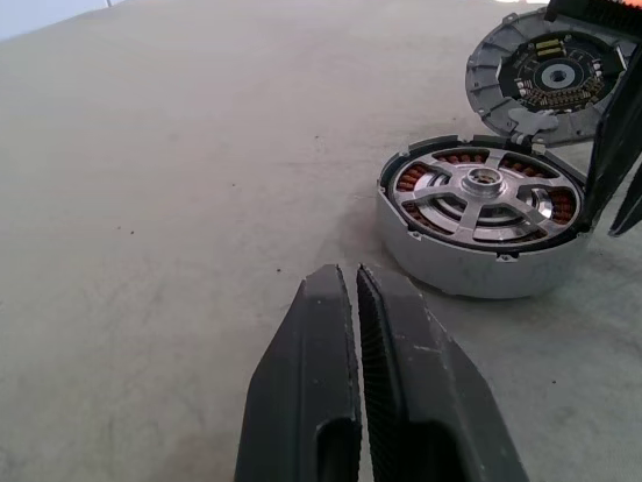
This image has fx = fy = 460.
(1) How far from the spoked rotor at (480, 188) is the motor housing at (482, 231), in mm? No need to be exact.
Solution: 22
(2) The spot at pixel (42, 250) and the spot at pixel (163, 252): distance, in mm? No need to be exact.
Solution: 64
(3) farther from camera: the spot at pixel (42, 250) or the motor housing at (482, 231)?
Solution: spot at pixel (42, 250)
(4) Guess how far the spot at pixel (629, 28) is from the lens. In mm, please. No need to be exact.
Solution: 187
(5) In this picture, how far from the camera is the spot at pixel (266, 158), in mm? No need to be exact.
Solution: 289
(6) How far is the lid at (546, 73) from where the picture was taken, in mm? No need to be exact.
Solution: 226
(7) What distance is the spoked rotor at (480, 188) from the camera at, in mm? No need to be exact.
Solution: 204
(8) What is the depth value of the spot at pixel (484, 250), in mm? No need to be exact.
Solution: 181
